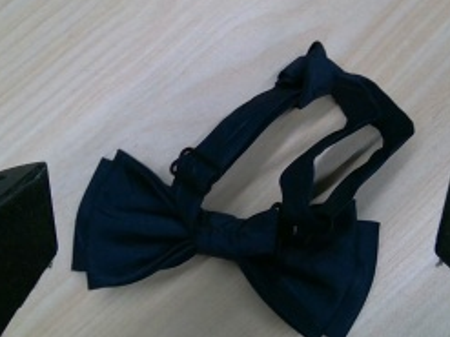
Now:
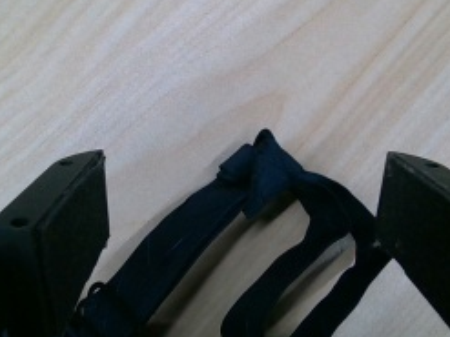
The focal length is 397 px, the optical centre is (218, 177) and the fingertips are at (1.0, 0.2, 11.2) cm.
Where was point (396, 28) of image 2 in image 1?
out of view
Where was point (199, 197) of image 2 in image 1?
[261, 96]
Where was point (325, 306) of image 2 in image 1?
[357, 174]
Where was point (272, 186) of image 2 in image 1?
[320, 83]
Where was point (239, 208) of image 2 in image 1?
[293, 100]
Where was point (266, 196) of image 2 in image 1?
[316, 91]
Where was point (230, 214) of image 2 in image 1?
[286, 104]
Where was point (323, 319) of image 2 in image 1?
[355, 180]
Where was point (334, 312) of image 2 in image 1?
[362, 175]
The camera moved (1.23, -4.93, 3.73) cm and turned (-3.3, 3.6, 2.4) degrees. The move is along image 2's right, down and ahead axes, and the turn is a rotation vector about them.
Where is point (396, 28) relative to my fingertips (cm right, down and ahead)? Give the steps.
In image 1: out of view, so can't triangulate
Estimated depth ≈ 13.5 cm
Right of the camera = (x - centre x) * depth / focal length = (396 - 218) * 13.5 / 397 = 6.1 cm
Down from the camera = (y - centre y) * depth / focal length = (28 - 177) * 13.5 / 397 = -5.1 cm
Offset = (right, down, depth) - fingertips = (6.1, -5.1, 13.5) - (1.0, 0.2, 11.2) = (5.1, -5.3, 2.3) cm
Between the fingers? no
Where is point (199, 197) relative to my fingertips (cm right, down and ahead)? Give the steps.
In image 1: (261, 96)
Lens distortion: small
Corrected for the turn = (261, 96) rotated by (3.3, -3.6, -2.4) degrees = (232, 71)
Shift in y = 71 - 197 = -126 px
Pixels from centre = 71 - 177 = -106 px
Depth = (focal length * move down - pixels from centre * move ahead) / shift = (397 * (-4.93) - (-106) * 3.73) / (-126) = (-1957.21 - (-395.38)) / (-126) = -1561.83 / (-126) = 12.4 cm
Right of the camera = (x - centre x) * depth / focal length = (199 - 218) * 12.4 / 397 = -0.6 cm
Down from the camera = (y - centre y) * depth / focal length = (197 - 177) * 12.4 / 397 = 0.6 cm
Offset = (right, down, depth) - fingertips = (-0.6, 0.6, 12.4) - (1.0, 0.2, 11.2) = (-1.6, 0.4, 1.2) cm
Between the fingers? maybe
